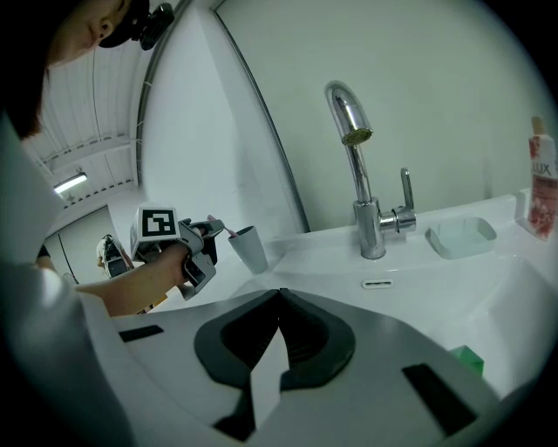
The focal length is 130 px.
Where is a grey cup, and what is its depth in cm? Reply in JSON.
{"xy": [247, 245], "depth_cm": 31.8}
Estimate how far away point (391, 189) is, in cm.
30.8
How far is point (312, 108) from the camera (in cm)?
33.4
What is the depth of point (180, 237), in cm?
17.8
